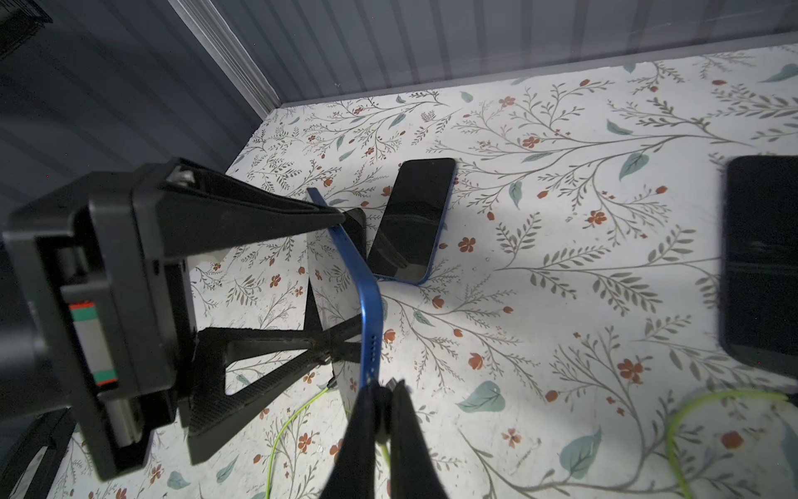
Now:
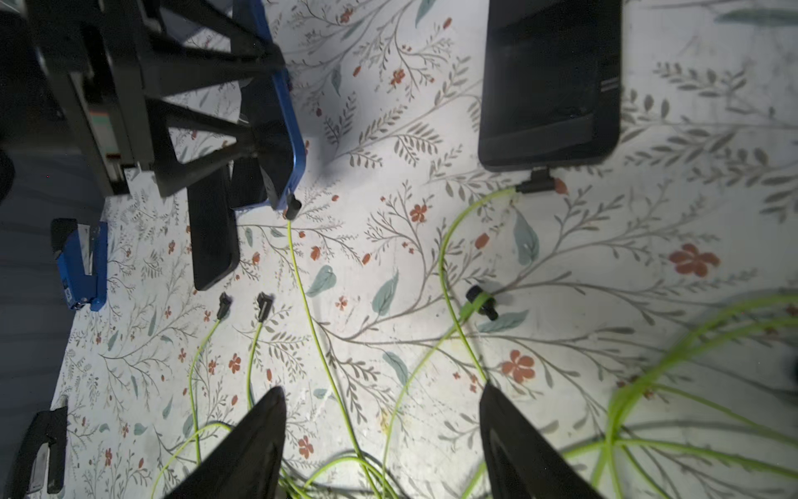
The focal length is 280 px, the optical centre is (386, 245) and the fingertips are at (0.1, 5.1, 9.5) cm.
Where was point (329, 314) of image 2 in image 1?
[492, 444]
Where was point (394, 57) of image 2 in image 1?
[591, 197]
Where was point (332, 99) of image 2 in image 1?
[509, 209]
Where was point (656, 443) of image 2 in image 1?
out of view
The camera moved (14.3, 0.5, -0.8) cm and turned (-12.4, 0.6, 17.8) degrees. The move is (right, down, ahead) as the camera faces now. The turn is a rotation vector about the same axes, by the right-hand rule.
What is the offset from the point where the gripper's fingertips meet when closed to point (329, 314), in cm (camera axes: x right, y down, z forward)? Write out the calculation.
Same point in image 1: (492, 444)
Lens distortion: small
Corrected for the turn = (492, 444) rotated by (12.4, -0.6, -17.8) degrees = (519, 329)
Parallax in x = 519 - 329 = 190 px
Pixels from centre = 519 - 386 = 133 px
Depth = (focal length × move right - pixels from centre × move ahead) / parallax = (280 × 14.3 - 133 × (-0.8)) / 190 = (4004 - (-106.4)) / 190 = 4110.4 / 190 = 21.6 cm
Right of the camera ≈ -4.4 cm
Down from the camera ≈ 5.0 cm
From the fingertips = (right, down, depth) - fingertips = (-4.4, 5.0, 21.6) - (0.1, 5.1, 9.5) = (-4.5, -0.1, 12.1) cm
Between the fingers? no
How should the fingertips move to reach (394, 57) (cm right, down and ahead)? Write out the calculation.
Same point in image 1: (591, 197)
Lens distortion: small
Corrected for the turn = (591, 197) rotated by (12.4, -0.6, -17.8) degrees = (569, 66)
Parallax in x = 569 - 394 = 175 px
Pixels from centre = 569 - 386 = 183 px
Depth = (focal length × move right - pixels from centre × move ahead) / parallax = (280 × 14.3 - 183 × (-0.8)) / 175 = (4004 - (-146.4)) / 175 = 4150.4 / 175 = 23.7 cm
Right of the camera ≈ 0.7 cm
Down from the camera ≈ -14.8 cm
From the fingertips = (right, down, depth) - fingertips = (0.7, -14.8, 23.7) - (0.1, 5.1, 9.5) = (0.6, -19.9, 14.2) cm
Between the fingers? no
